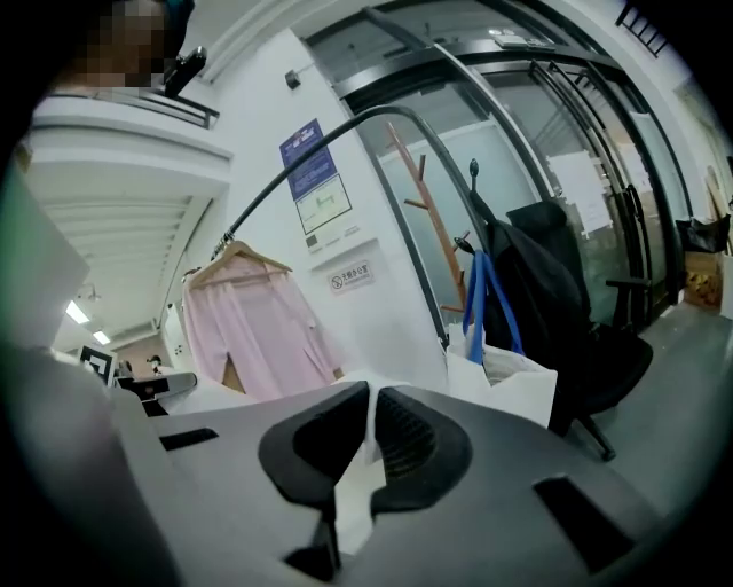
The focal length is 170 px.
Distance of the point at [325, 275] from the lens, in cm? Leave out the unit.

91.5

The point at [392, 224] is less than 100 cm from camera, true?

yes

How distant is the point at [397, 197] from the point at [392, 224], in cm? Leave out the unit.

45.1

